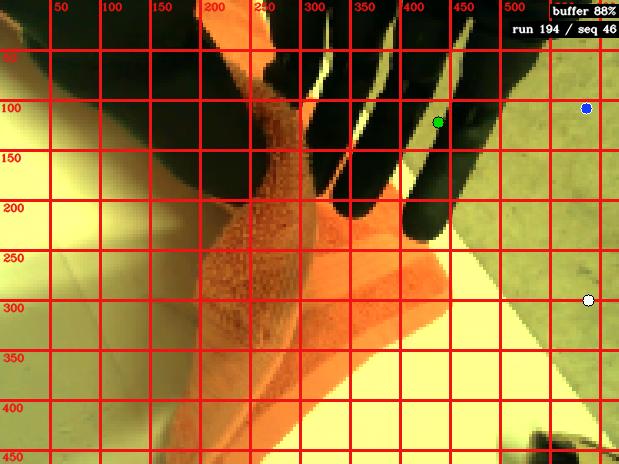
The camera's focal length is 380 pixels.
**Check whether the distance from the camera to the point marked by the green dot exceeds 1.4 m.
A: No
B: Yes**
A

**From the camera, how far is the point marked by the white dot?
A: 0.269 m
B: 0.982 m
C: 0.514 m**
C

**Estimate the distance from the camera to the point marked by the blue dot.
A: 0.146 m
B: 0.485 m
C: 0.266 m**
B

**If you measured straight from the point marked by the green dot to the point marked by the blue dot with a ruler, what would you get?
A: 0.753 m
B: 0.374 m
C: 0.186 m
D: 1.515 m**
C

